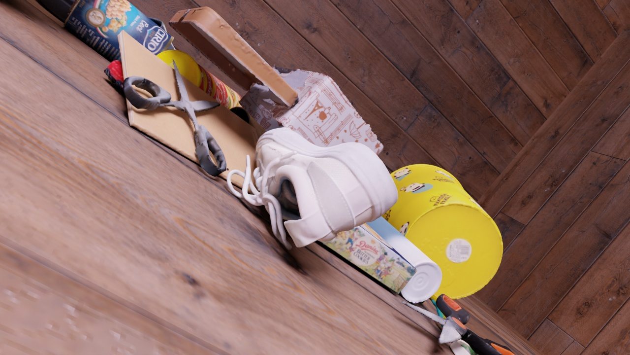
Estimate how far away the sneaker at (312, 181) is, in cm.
42.4
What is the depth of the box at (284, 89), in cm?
55.1
